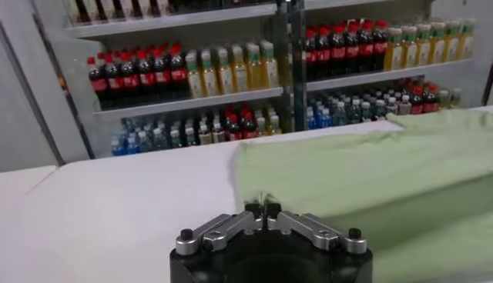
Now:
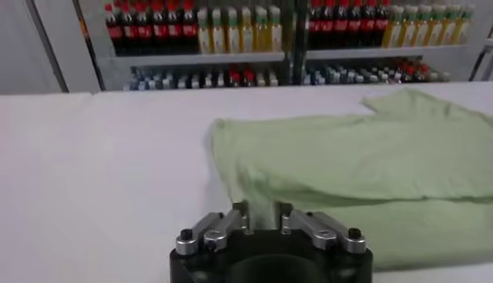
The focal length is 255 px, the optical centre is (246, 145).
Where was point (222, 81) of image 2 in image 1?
[218, 124]
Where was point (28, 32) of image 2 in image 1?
[14, 94]
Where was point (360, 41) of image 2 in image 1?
[360, 67]
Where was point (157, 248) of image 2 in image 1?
out of view
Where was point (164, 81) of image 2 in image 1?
[155, 131]
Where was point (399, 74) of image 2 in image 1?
[407, 96]
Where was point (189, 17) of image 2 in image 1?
[177, 61]
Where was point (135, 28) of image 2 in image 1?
[121, 78]
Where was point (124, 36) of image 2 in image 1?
[109, 88]
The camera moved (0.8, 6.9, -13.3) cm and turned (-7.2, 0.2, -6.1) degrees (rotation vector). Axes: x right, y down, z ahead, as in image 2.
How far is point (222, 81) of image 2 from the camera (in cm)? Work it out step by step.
Same point in image 1: (218, 124)
Lens distortion: small
Corrected for the turn = (218, 124) rotated by (7.2, -0.2, 6.1) degrees = (221, 88)
Shift in y = 88 − 81 = 7 px, too small to triangulate
Depth by eye ≈ 138.1 cm
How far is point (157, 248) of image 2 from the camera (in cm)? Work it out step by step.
Same point in image 1: out of view, so can't triangulate
Depth by eye ≈ 28.5 cm
